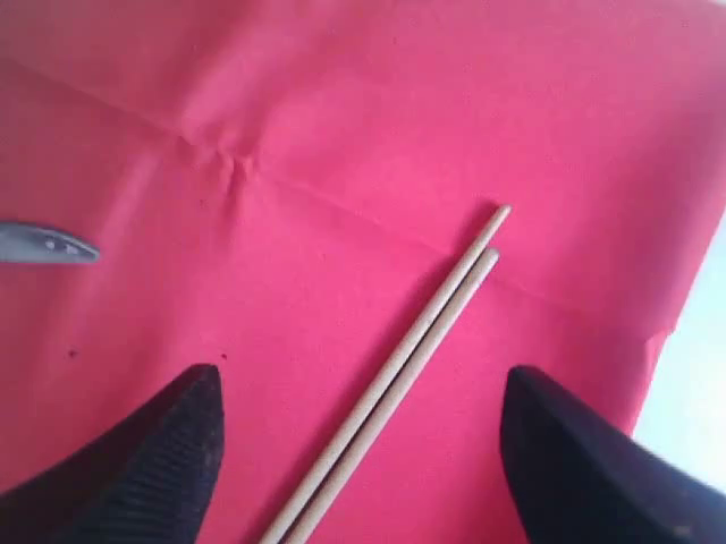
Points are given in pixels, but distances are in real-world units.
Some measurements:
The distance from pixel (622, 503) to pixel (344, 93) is 20.7 cm.
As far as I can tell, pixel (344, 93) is 24.7 cm from the camera.
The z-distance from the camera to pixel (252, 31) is 24.4 cm.
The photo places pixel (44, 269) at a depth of 23.7 cm.
